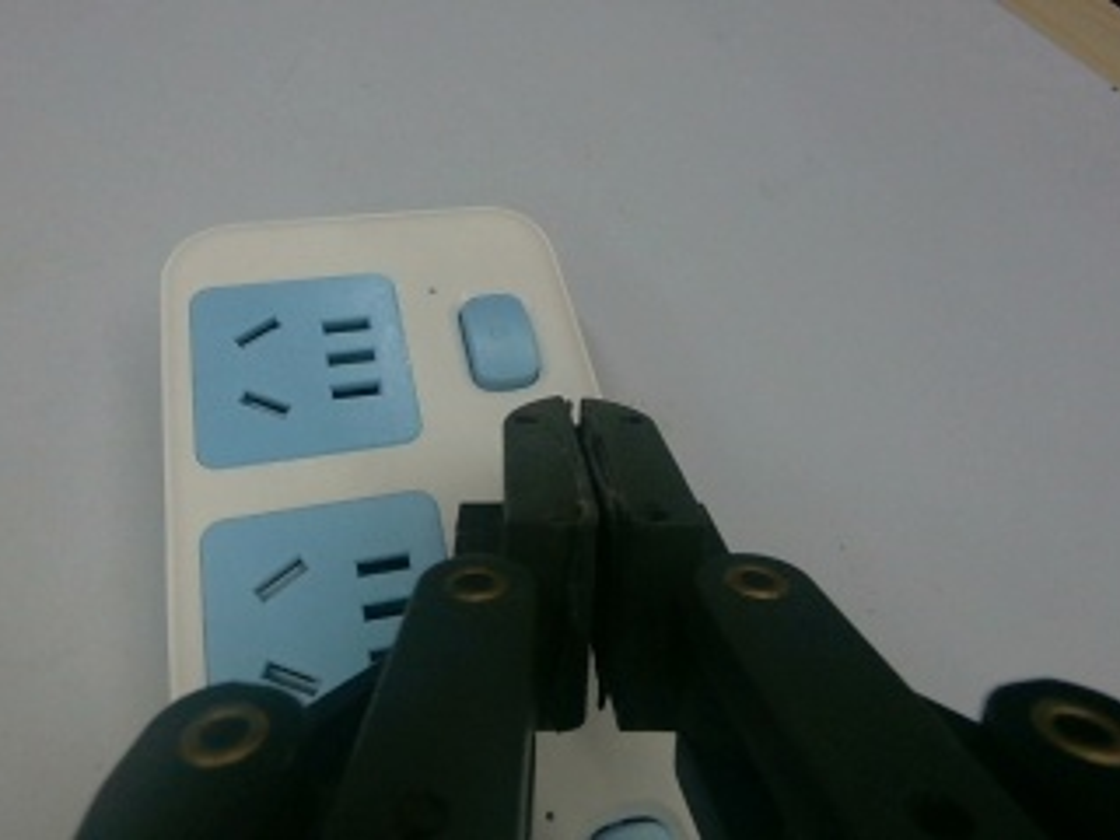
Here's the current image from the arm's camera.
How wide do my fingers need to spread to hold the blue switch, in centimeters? Approximately 1.2 cm.
